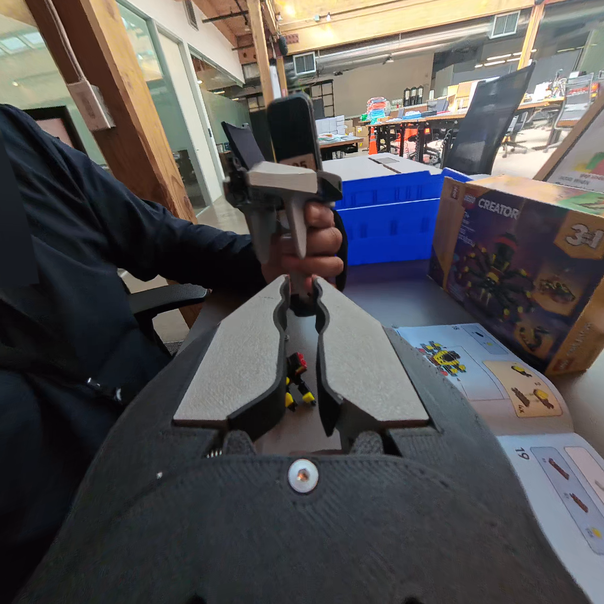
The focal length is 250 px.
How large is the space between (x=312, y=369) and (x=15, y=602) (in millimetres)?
242

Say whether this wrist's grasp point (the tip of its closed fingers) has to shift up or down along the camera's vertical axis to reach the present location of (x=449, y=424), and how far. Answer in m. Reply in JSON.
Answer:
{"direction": "down", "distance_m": 0.045}

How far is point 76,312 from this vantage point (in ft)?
0.94

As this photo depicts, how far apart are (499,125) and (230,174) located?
1549 millimetres

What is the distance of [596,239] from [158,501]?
0.875 feet

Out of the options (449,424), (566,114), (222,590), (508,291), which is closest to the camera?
(222,590)

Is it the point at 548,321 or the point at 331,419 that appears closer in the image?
the point at 331,419

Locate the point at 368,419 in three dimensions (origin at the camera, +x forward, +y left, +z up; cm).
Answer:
(6.4, -1.7, -3.0)

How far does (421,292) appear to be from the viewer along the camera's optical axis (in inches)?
14.09

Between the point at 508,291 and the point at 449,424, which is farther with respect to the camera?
the point at 508,291

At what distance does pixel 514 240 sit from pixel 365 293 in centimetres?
18.0

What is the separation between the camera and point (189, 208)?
1.12 m

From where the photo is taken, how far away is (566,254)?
18.9 centimetres

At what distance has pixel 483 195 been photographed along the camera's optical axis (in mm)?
256

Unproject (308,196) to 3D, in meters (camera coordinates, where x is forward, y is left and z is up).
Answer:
(0.190, -0.005, 0.079)

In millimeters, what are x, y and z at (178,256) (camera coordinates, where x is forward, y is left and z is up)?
(427, 208, 77)

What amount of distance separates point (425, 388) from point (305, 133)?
0.26 m

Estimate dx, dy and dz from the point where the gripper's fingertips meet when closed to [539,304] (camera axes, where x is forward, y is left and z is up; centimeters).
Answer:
(6.5, -20.4, -1.6)

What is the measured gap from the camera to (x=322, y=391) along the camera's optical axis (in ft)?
0.24

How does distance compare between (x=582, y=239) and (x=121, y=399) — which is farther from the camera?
(x=121, y=399)

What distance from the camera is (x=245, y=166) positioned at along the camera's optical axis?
103.0cm

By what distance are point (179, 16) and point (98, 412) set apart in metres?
5.74

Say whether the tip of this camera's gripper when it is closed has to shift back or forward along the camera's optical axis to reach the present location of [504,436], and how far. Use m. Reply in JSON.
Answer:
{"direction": "forward", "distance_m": 0.041}

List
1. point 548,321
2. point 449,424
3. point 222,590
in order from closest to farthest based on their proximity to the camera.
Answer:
point 222,590 < point 449,424 < point 548,321

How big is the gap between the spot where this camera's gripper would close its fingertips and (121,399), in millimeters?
286

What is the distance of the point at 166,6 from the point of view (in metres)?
3.41

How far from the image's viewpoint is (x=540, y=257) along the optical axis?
0.689 ft
